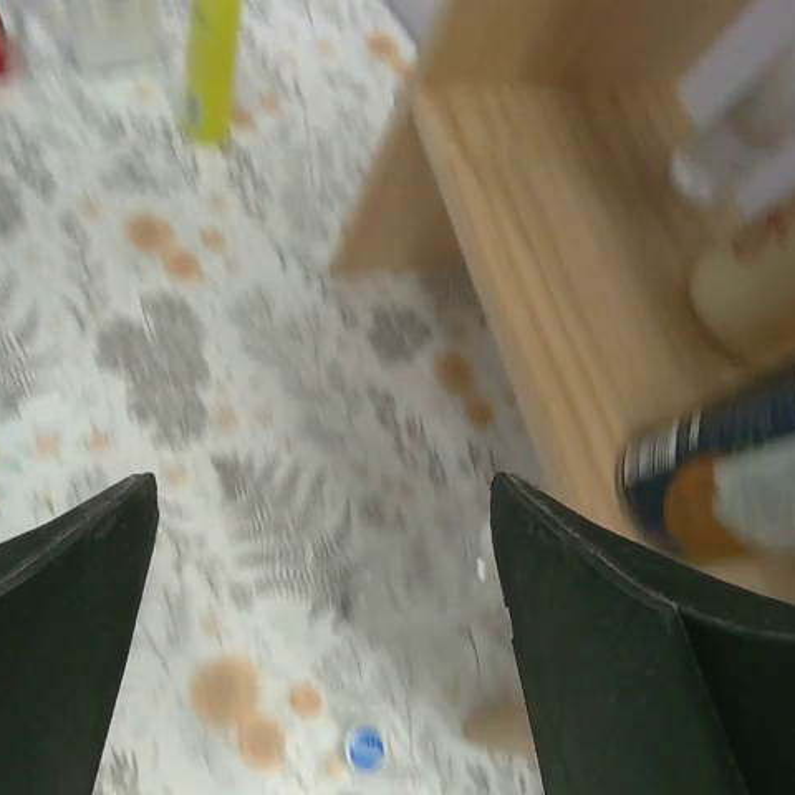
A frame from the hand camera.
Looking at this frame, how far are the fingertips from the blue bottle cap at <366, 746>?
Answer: 356 mm
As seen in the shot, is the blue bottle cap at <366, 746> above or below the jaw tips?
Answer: below
